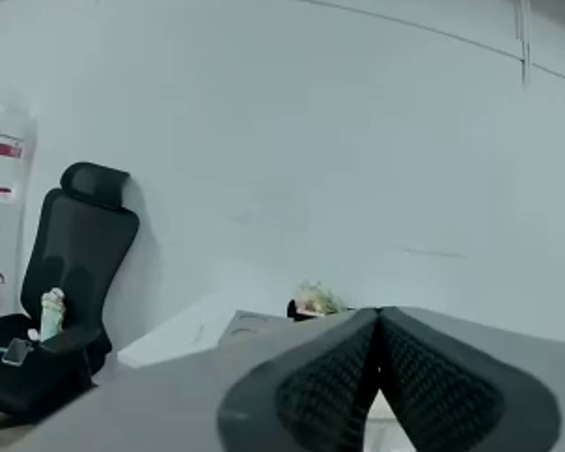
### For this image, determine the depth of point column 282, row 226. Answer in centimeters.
Relative to the camera, point column 282, row 226 sits at a depth of 118.4 centimeters.

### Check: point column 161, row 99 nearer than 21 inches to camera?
no

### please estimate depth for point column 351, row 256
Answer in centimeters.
From the lens, point column 351, row 256 is about 114.4 centimeters away.

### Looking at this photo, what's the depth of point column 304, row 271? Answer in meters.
The z-distance from the camera to point column 304, row 271 is 1.176 meters.

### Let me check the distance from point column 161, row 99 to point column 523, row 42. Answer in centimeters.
Taking depth into account, point column 161, row 99 and point column 523, row 42 are 193.4 centimeters apart.

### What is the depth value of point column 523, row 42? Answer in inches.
The camera sees point column 523, row 42 at a depth of 37.0 inches.

